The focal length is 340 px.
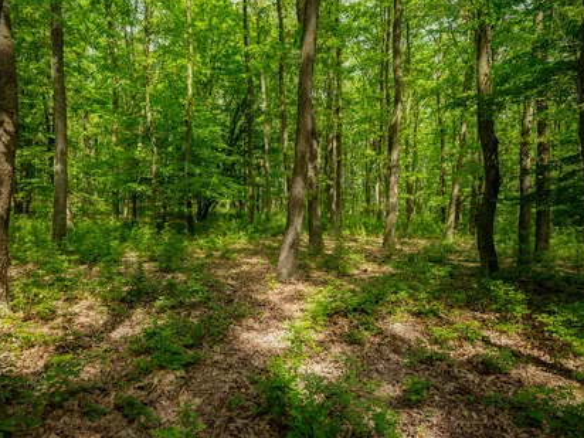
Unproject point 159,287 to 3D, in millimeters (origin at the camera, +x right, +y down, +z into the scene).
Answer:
(-2996, 1534, 7540)

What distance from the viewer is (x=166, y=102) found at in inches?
603

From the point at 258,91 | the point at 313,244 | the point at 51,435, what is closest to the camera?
the point at 51,435

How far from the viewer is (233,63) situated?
16916 millimetres

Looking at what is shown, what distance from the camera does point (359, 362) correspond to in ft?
16.8

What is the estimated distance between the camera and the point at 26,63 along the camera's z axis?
14093mm

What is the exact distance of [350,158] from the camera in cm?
3486

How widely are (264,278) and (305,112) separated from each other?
444cm

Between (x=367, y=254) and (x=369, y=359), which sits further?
(x=367, y=254)

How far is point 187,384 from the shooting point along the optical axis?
4396mm

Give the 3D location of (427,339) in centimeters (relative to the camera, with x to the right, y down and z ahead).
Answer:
(231, 208, 597)

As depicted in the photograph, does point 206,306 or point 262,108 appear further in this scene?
point 262,108

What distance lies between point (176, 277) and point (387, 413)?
19.6 feet

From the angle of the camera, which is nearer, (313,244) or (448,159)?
(313,244)

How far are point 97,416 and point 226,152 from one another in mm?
15882

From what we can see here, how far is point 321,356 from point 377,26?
16735mm

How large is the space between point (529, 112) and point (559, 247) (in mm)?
5324

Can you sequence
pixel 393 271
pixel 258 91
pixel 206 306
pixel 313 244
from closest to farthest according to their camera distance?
pixel 206 306, pixel 393 271, pixel 313 244, pixel 258 91

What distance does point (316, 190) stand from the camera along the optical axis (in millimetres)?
11822

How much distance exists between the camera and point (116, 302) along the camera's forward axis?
672cm

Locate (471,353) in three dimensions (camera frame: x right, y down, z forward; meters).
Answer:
(2.84, 2.15, 5.56)

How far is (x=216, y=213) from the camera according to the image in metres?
21.3

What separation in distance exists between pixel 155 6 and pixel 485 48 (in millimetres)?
11914
